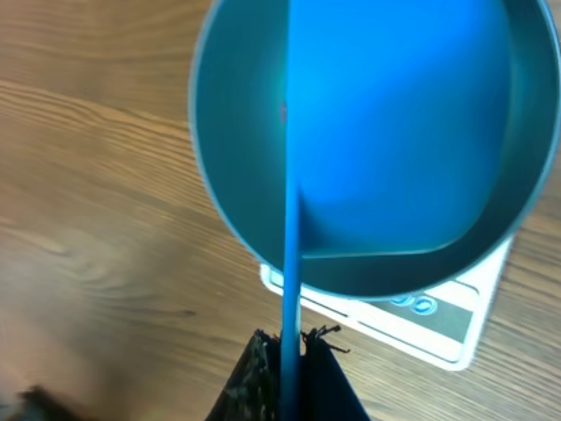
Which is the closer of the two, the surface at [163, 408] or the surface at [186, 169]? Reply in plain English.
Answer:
The surface at [163, 408] and the surface at [186, 169] differ in depth, and the closer of them is the surface at [186, 169].
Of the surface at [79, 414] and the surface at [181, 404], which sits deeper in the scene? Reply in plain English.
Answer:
Checking the surface at [79, 414] against the surface at [181, 404], the farther from the camera turns out to be the surface at [79, 414].
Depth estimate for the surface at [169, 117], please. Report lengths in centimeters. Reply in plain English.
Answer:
Looking through the camera, the surface at [169, 117] is about 37.7 cm away.
